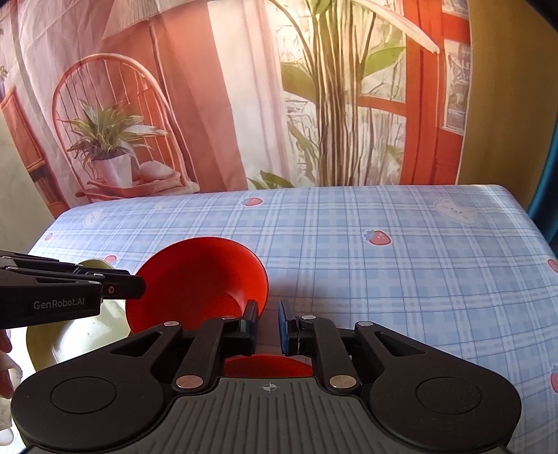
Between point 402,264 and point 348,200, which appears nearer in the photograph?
point 402,264

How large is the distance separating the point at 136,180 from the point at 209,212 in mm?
311

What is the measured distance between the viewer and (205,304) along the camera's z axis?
193 millimetres

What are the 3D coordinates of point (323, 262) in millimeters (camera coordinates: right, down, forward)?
(61, 21, 280)

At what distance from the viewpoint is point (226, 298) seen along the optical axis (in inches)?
7.68

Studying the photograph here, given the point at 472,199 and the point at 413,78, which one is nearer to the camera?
the point at 413,78

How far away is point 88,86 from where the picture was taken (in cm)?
39.9

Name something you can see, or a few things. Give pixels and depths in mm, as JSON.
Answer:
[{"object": "red bowl", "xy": [199, 279], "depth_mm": 196}]

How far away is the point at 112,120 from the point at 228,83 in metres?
0.289

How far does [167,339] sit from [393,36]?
1.415 feet

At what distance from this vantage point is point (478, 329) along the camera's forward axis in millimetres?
179

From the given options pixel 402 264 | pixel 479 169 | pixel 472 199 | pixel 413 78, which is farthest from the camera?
pixel 479 169

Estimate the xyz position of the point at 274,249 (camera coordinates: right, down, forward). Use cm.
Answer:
(0.9, 0.7, 30.7)

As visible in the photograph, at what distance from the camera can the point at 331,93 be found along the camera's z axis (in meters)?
0.352

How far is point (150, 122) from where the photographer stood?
1.492 feet

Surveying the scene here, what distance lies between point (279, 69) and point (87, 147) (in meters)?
0.521

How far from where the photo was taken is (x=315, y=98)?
368 mm

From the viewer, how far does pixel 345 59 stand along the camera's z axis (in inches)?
11.95
